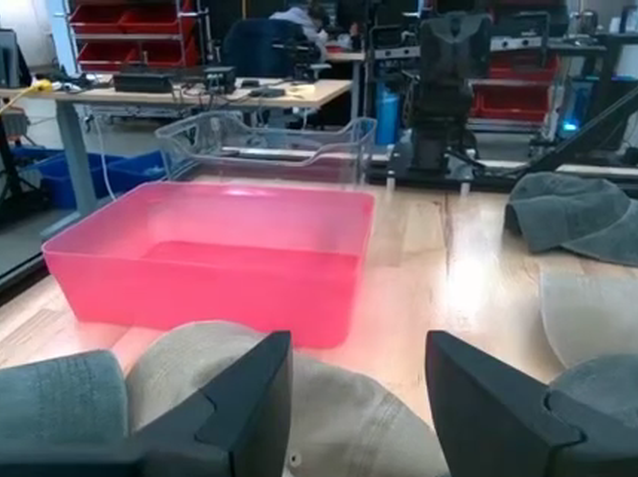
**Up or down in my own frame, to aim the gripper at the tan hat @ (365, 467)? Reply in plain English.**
In the gripper frame, pointing straight at the tan hat @ (365, 467) requires the gripper to move down.

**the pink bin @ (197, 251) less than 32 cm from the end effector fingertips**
no

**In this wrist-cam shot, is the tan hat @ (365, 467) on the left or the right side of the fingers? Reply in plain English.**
To reach the tan hat @ (365, 467), the hand has to go right.

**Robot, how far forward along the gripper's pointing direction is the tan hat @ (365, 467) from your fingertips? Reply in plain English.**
Counting only the direction the gripper points, the tan hat @ (365, 467) is ahead of the jaw tips by 9.2 cm.

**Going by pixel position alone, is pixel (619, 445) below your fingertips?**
Yes.

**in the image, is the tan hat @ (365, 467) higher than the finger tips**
No.

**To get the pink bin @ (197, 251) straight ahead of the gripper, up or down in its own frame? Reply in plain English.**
To aim directly at the pink bin @ (197, 251), the end effector must shift, in its own frame, down.

